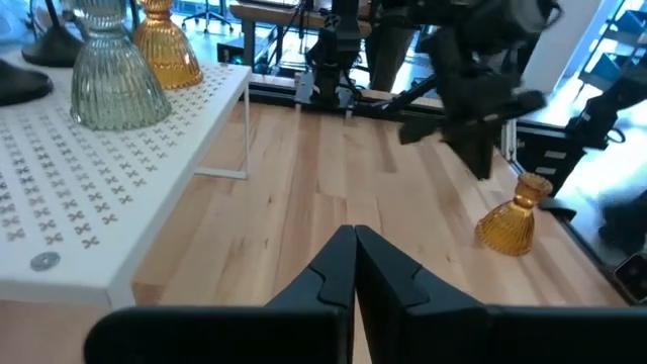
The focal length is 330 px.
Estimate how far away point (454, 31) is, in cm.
40.0
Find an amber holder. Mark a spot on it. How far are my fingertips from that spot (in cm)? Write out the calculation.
Where the fingertips would meet: pixel (356, 242), depth ≈ 11.0 cm
Amber holder: pixel (503, 232), depth ≈ 42.5 cm
Forward = object depth − fingertip depth = 42.5 − 11.0 = 31.5 cm
Right of the fingertips ≈ 22.2 cm
Down from the fingertips ≈ 4.2 cm
Straight-line distance = √(forward² + right² + down²) = √(31.5² + 22.2² + 4.2²) = 38.8 cm
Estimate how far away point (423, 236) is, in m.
0.430
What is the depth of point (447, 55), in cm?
41.1
